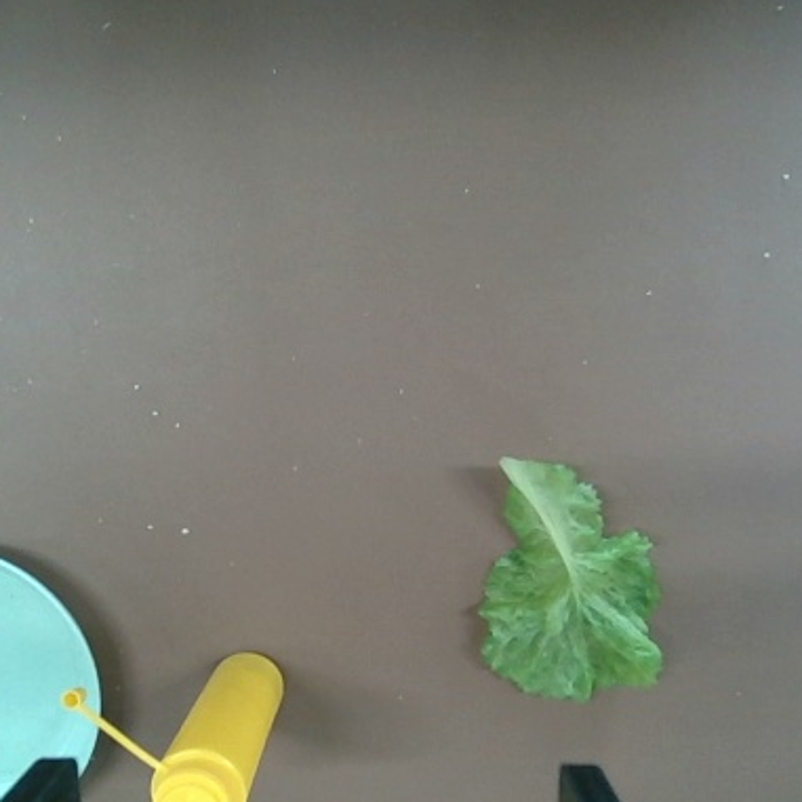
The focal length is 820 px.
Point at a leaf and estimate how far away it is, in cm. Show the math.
Pixel: (573, 596)
Opposite edges: (562, 698), (590, 485)
Apparent size = sqrt((590 - 562)^2 + (698 - 485)^2) = 215 px
Physical size ≈ 13.9 cm
Depth = focal length * physical size / apparent size = 820 * 13.9 / 215 = 53.0 cm
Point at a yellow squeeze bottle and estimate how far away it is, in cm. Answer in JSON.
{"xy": [203, 775], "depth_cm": 39.2}
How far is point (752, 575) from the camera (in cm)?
51.7
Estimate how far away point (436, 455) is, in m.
0.513
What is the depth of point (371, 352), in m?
0.504
